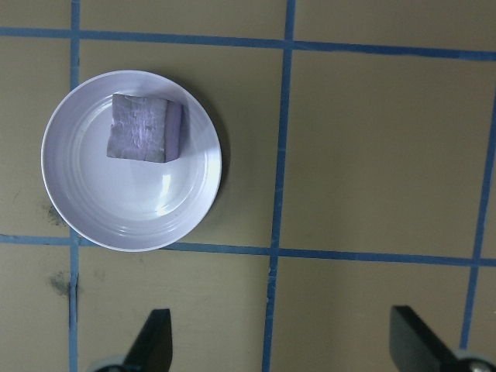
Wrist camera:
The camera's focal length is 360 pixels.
Query: If the camera swivels sideways, in which direction, right or left, does the plate at [133, 205] get centred before it is lost?
Result: left
Query: With only a small cloth at hand, which would be harder to cover completely, the plate at [133, 205] or the small purple rough foam cube at [145, 129]?
Result: the plate
Query: To fill a windowsill from end to end, which would you need a greater number of, the small purple rough foam cube at [145, 129] or the plate at [133, 205]?
Result: the small purple rough foam cube
Query: Which side of the plate at [133, 205] do I nudge, right or left, so it ends up closer to the middle of the image?
Result: left
